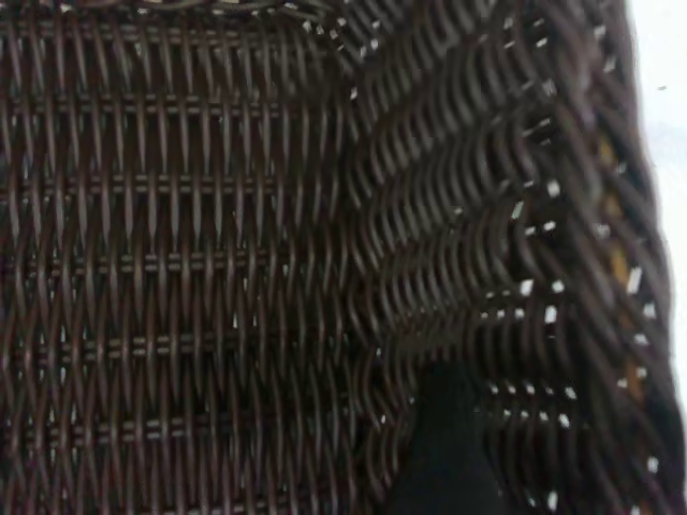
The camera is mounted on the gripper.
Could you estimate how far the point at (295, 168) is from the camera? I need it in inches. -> 8.7 inches.
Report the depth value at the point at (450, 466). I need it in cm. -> 8.9 centimetres.
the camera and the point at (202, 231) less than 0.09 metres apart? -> Nope.
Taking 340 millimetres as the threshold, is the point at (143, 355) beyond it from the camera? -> Nope.
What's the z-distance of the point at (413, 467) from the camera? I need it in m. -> 0.089 metres.
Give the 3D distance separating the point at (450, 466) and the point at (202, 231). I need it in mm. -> 142 millimetres.
